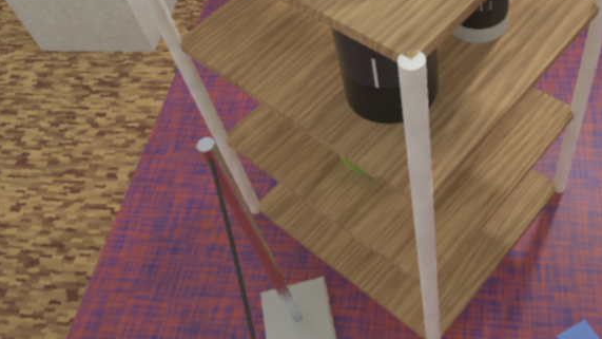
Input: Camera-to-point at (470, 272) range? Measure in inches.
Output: About 27.0 inches from the camera.
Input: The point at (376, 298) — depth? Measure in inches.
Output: Somewhere near 27.3 inches.
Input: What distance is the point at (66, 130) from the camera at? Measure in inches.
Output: Estimated at 86.4 inches.
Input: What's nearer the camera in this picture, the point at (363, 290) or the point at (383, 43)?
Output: The point at (383, 43) sits closer.
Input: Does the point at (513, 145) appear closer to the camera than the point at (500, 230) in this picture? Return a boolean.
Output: true
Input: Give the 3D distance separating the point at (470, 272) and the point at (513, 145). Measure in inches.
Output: roughly 6.4 inches
